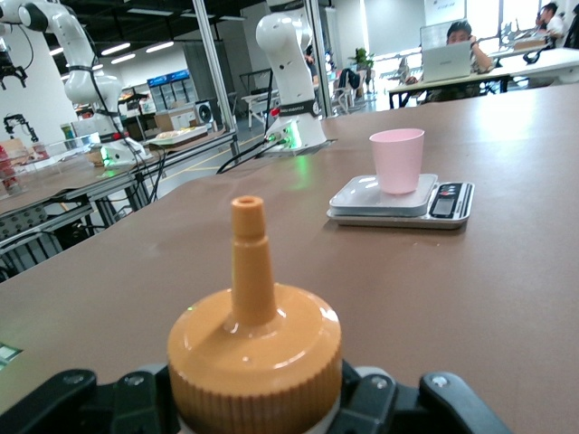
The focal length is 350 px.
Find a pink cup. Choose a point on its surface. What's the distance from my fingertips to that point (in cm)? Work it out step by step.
Where the fingertips would meet: pixel (268, 346), depth ≈ 16.4 cm
Pink cup: pixel (396, 148), depth ≈ 48.0 cm
Forward = object depth - fingertip depth = 48.0 - 16.4 = 31.6 cm
Right of the fingertips ≈ 15.5 cm
Down from the fingertips ≈ -15.6 cm
Distance = sqrt(forward^2 + right^2 + down^2) = sqrt(31.6^2 + 15.5^2 + (-15.6)^2) = 38.5 cm
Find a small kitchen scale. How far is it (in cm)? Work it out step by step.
Pixel: (439, 205)
Edge pixels: (333, 197), (471, 202)
Span in pixels = sqrt((471 - 333)^2 + (202 - 197)^2) = 138 px
Actual span ≈ 19.9 cm
Depth = focal length * actual span / span in pixels = 350 * 19.9 / 138 = 50.5 cm
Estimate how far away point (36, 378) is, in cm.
34.6
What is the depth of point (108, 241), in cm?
67.4
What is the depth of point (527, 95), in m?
1.318
